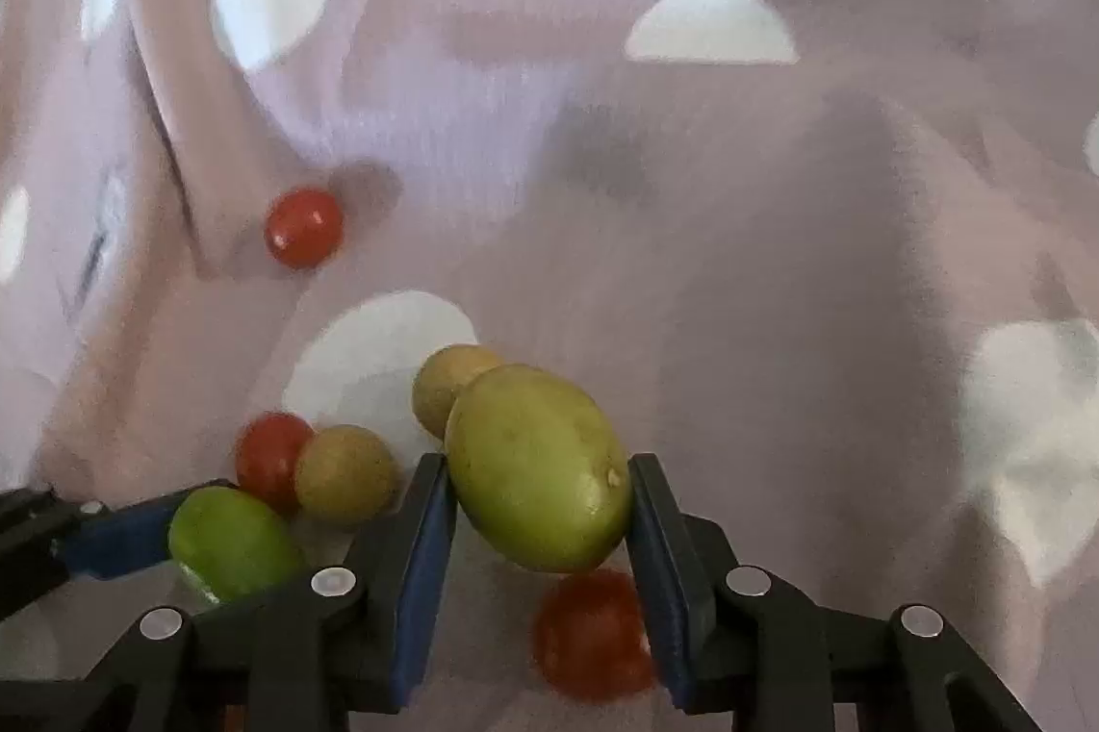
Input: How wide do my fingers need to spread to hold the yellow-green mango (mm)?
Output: 32 mm
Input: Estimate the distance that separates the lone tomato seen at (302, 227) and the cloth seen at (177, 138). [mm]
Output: 83 mm
